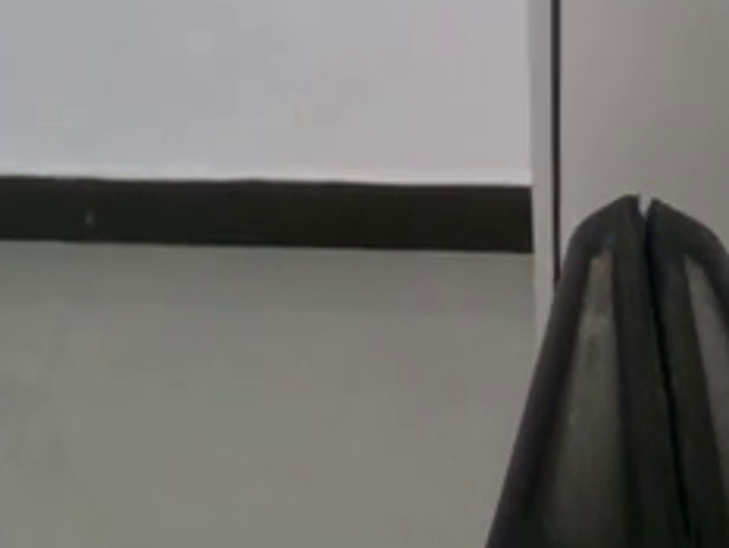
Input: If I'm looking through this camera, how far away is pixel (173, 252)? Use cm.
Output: Approximately 76.6 centimeters.
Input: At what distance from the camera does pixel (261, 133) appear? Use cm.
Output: Approximately 69.7 centimeters.
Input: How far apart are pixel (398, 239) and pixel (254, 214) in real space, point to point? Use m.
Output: Approximately 0.100 meters.
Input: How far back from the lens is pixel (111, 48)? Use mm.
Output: Approximately 671 millimeters.
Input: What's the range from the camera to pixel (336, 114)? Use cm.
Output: Approximately 67.8 centimeters.
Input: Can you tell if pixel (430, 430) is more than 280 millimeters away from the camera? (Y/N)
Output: Y.
